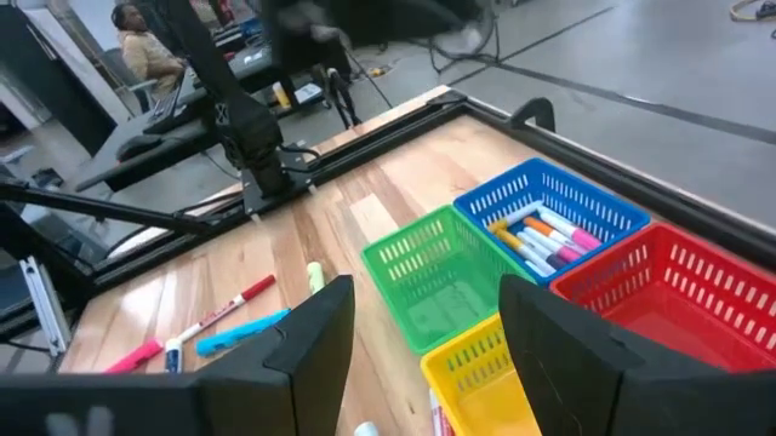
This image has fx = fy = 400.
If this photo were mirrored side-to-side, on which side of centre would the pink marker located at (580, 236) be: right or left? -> Left
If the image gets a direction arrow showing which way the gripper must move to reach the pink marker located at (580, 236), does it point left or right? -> Right
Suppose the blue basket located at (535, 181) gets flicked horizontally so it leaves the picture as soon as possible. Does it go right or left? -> Right
